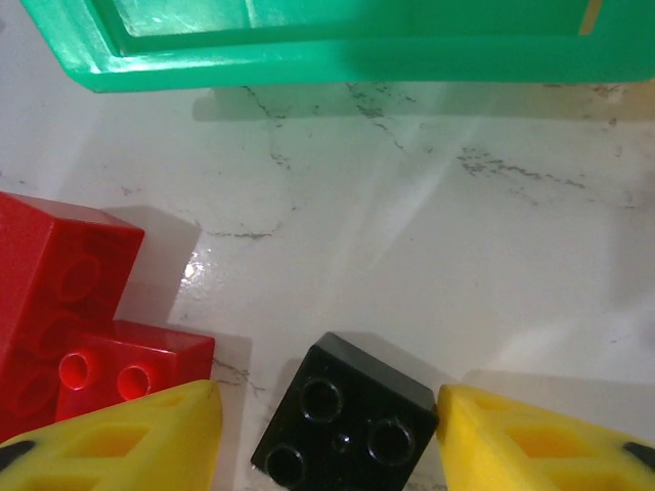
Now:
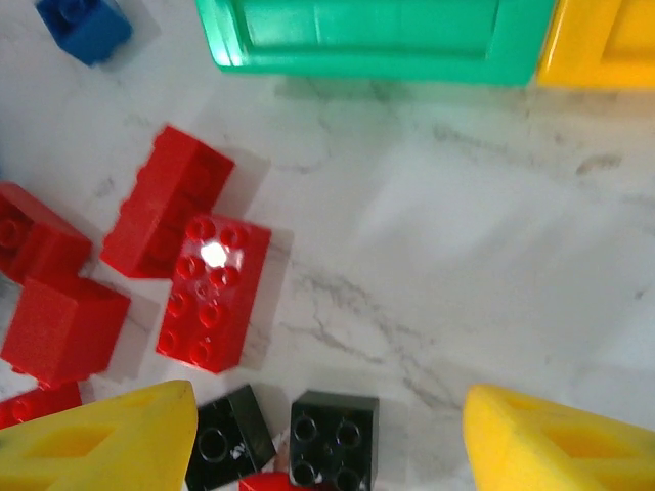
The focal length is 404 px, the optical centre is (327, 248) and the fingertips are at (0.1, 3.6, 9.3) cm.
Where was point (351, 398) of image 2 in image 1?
out of view
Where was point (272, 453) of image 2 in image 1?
out of view
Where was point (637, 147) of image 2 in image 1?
out of view
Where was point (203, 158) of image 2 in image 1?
[79, 238]
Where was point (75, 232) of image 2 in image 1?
out of view
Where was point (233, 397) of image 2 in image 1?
out of view
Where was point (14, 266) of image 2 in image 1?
out of view
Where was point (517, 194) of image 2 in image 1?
[610, 255]
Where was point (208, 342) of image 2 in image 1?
out of view
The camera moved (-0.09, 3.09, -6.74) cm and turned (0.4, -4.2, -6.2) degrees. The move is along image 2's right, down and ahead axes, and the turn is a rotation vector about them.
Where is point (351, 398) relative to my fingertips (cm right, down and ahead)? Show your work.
In image 1: out of view, so can't triangulate
Depth by eye ≈ 16.2 cm
Right of the camera = (x - centre x) · depth / focal length = (351 - 327) · 16.2 / 404 = 1.0 cm
Down from the camera = (y - centre y) · depth / focal length = (398 - 248) · 16.2 / 404 = 6.0 cm
Offset = (right, down, depth) - fingertips = (1.0, 6.0, 16.2) - (0.1, 3.6, 9.3) = (0.9, 2.4, 6.9) cm
Between the fingers? no
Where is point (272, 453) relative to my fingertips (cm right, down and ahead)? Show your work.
In image 1: out of view, so can't triangulate
Depth by eye ≈ 16.6 cm
Right of the camera = (x - centre x) · depth / focal length = (272 - 327) · 16.6 / 404 = -2.3 cm
Down from the camera = (y - centre y) · depth / focal length = (453 - 248) · 16.6 / 404 = 8.4 cm
Offset = (right, down, depth) - fingertips = (-2.3, 8.4, 16.6) - (0.1, 3.6, 9.3) = (-2.4, 4.8, 7.3) cm
Between the fingers? no
